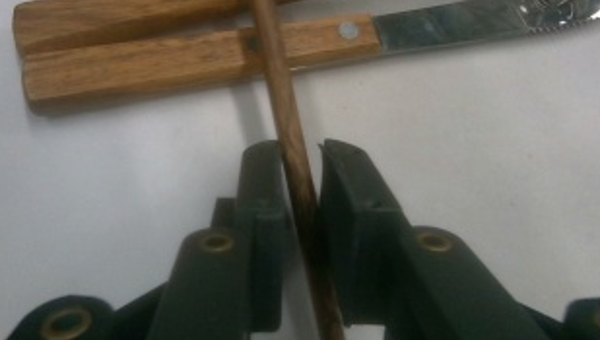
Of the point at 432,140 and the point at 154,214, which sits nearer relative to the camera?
the point at 154,214

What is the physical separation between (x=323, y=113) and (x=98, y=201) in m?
0.07

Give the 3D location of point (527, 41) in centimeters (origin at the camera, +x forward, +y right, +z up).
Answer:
(14.5, 7.6, 4.3)

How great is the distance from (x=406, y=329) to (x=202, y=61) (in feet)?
0.26

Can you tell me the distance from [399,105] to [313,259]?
2.40 inches

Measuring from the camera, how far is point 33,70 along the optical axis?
9.9 cm

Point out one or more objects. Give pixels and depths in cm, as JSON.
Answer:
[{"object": "chopstick", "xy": [280, 96], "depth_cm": 9.7}, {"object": "knife", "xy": [319, 45], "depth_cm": 11.9}]

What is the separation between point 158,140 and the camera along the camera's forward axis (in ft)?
0.37

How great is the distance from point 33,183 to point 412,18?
119 millimetres

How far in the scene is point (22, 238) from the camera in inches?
3.88

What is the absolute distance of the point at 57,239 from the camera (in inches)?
3.93

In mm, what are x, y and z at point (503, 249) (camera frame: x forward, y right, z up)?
(122, 55, -22)

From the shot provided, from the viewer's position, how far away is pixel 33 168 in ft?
0.34

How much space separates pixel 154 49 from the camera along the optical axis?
0.11 meters

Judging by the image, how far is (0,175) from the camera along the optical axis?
10.1 centimetres

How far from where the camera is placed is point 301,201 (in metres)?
0.09

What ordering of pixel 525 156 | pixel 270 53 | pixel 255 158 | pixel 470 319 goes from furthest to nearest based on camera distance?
1. pixel 525 156
2. pixel 270 53
3. pixel 255 158
4. pixel 470 319

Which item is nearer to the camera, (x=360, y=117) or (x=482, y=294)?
(x=482, y=294)
